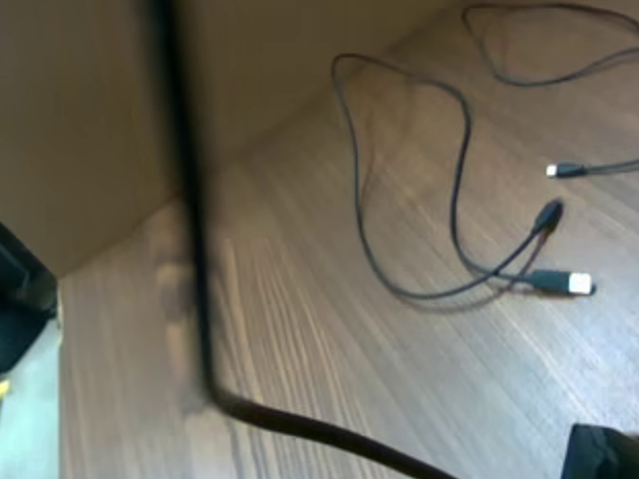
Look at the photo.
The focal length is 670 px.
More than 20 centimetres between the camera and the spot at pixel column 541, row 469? yes
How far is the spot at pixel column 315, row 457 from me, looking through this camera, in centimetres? About 50.5 centimetres from the camera.
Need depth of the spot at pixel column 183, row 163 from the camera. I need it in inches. Around 32.2 inches.
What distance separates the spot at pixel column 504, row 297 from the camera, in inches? It's about 20.3 inches away.
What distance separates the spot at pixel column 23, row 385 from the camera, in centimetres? Approximately 210.9 centimetres.
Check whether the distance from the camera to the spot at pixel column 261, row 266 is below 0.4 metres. no
